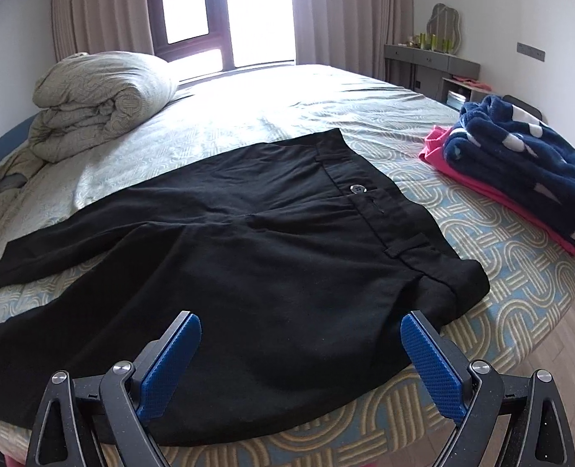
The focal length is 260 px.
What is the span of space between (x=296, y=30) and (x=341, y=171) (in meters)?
2.267

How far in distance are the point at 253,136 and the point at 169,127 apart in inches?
14.54

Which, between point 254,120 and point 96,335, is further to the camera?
point 254,120

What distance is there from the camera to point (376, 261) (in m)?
0.210

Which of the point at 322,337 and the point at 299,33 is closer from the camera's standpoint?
the point at 322,337

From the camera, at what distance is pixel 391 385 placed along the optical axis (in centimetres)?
15.0

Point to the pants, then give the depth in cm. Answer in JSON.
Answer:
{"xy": [257, 256], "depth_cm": 23.3}

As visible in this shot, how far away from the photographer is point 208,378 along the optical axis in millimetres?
159

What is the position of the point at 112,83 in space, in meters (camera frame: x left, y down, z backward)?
(0.640, -0.540, -0.654)

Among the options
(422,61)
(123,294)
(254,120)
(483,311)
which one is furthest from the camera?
(422,61)

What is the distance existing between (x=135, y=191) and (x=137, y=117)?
1.937ft

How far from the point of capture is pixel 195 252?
245 millimetres

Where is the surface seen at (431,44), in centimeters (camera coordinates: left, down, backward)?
(-130.0, -177.2, -163.2)

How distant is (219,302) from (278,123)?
459 mm

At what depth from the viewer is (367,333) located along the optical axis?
0.148 m

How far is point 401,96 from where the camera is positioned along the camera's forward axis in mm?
708

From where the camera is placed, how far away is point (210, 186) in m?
0.355

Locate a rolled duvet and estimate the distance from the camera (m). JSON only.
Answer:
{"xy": [103, 101], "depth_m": 0.682}

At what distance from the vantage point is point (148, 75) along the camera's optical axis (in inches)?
31.39
